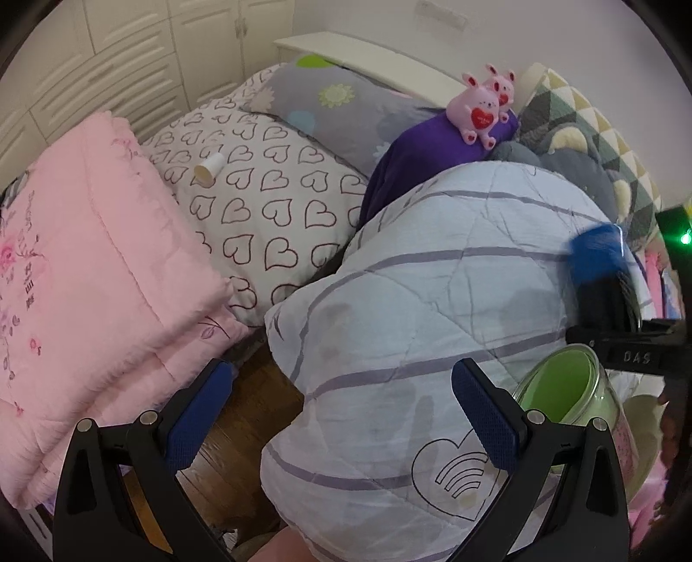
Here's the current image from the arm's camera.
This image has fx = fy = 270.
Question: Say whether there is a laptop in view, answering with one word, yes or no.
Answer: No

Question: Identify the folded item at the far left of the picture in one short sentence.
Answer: It is a folded pink quilt with a floral design.

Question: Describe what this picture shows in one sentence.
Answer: A gripper with dark blue pads is held over a cluttered bedroom scene with folded and bunched-up bedding, pillows and soft toys, next to white cabinets.

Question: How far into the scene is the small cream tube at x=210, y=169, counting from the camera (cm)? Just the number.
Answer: 62.9

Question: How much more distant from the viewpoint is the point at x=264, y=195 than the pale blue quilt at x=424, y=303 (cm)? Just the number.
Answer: 51.7

